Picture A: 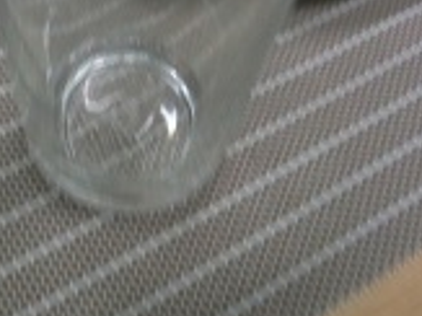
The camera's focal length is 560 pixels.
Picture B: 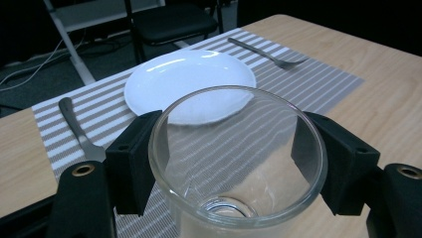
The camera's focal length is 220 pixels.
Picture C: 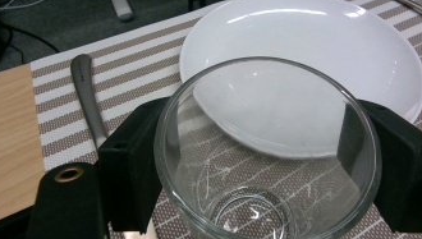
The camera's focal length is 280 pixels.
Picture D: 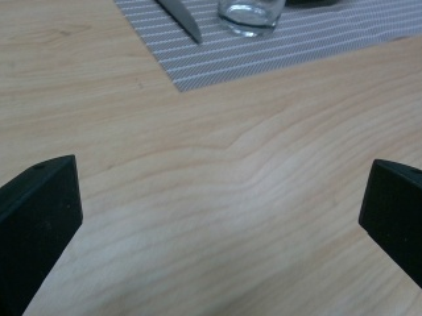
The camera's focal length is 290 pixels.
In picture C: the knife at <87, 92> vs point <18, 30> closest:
The knife at <87, 92>.
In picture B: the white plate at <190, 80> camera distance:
358 mm.
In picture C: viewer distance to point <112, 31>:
1341 mm.
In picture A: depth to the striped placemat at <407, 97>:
185 mm.
